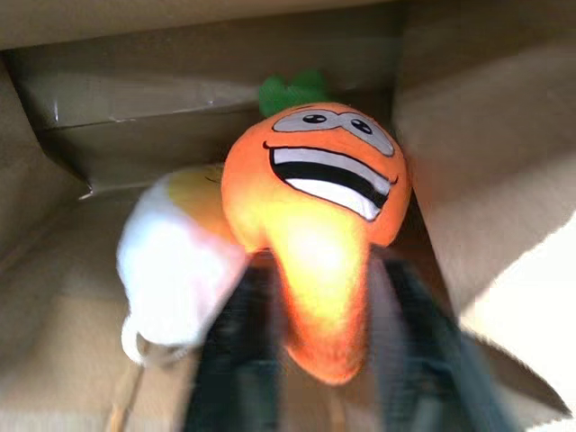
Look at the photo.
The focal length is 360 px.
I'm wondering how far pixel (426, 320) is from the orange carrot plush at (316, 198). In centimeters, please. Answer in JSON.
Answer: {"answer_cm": 3.9}
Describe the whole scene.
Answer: An orange plush toy with a cartoon face and a green top lies inside what looks like a brown cardboard box. Beside it on the left is a white and yellowish-orange soft item with a small white loop. Blurry dark gripper fingers reach in from the bottom, on either side of the orange toy's lower end.
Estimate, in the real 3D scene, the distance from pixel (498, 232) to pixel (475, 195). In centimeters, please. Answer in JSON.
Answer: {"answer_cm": 1.5}
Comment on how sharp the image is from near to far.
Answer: The picture is soft overall, and the dark shapes at the bottom are especially blurred.
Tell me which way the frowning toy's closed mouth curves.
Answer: Its mouth is open in a wide grin, not closed or frowning.
